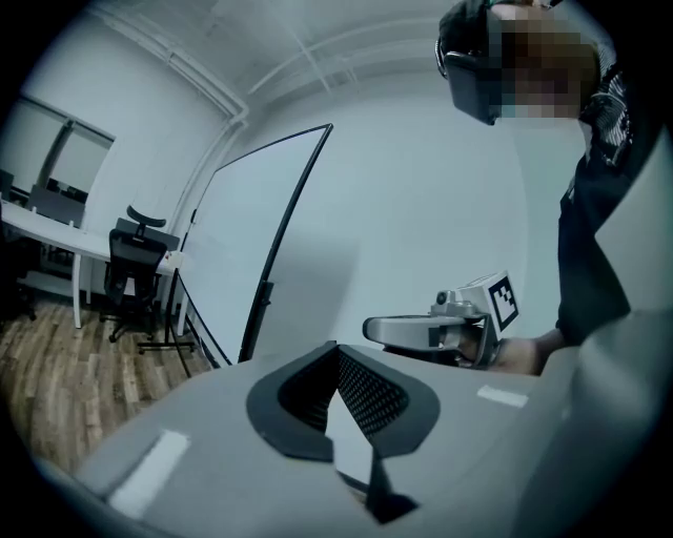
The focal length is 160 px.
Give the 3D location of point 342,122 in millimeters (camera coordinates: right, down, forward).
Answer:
(56, -1263, 1077)

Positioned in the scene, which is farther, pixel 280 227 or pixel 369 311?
pixel 369 311

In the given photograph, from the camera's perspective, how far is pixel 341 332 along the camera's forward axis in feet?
2.386

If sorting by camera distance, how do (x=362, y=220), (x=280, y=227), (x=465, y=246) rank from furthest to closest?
(x=362, y=220), (x=465, y=246), (x=280, y=227)

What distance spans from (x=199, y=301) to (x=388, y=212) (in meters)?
1.029

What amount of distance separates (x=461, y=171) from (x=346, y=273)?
0.812 m

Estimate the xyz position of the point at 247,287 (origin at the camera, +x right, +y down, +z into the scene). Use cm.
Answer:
(-26.0, 5.7, 43.0)

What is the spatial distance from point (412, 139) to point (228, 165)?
1.239 metres

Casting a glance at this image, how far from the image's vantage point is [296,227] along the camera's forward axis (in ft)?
3.289

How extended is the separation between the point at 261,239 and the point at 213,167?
2.210 metres

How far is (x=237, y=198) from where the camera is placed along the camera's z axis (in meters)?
0.623

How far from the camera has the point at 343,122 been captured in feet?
3.513

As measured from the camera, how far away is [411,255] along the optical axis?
663 mm

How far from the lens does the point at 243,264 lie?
468 millimetres

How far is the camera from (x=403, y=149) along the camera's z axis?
0.782 m

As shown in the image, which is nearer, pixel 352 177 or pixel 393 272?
pixel 393 272

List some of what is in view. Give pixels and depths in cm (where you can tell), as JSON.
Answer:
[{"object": "pale wall", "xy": [421, 209], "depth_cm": 68.0}, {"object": "desk", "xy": [47, 233]}, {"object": "wood floor", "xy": [63, 384]}, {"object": "whiteboard", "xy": [247, 236], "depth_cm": 49.0}, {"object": "office chair", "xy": [130, 263]}, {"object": "small dark bracket", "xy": [263, 296], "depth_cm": 39.9}]

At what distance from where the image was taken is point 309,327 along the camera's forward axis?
80.6cm
